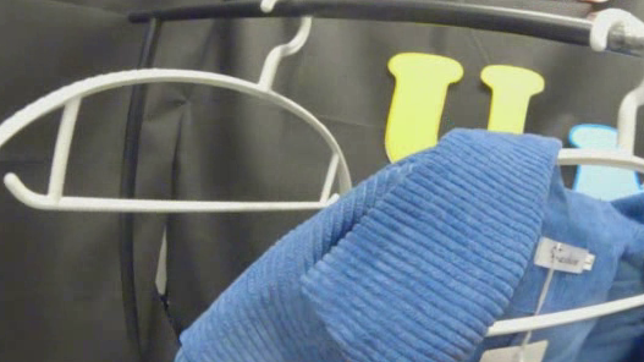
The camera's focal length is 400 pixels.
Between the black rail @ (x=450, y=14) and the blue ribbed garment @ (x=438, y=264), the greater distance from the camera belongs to the black rail.
